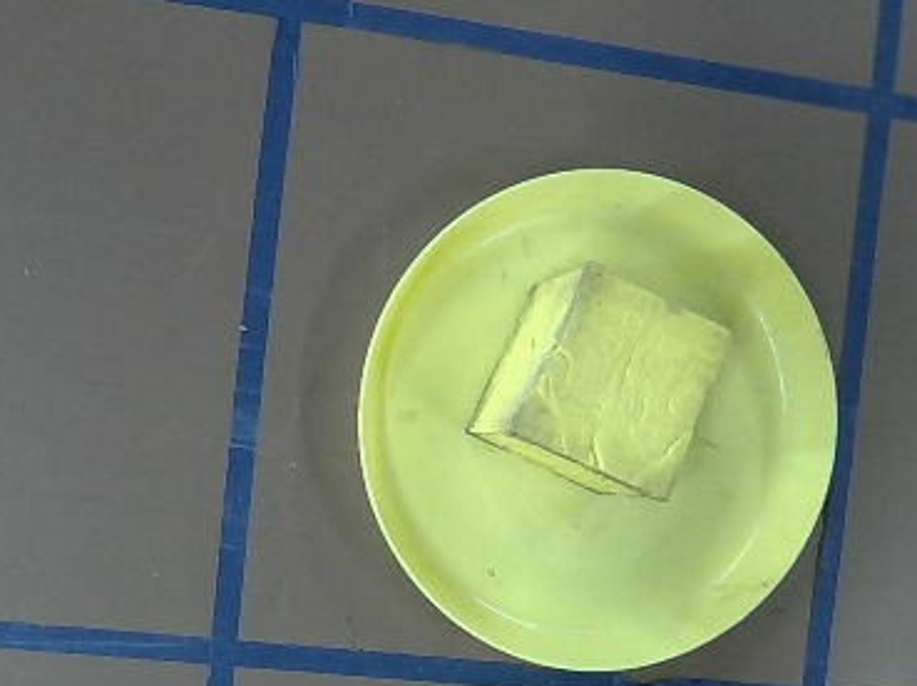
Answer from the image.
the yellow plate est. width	18.5 cm
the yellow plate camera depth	43.7 cm
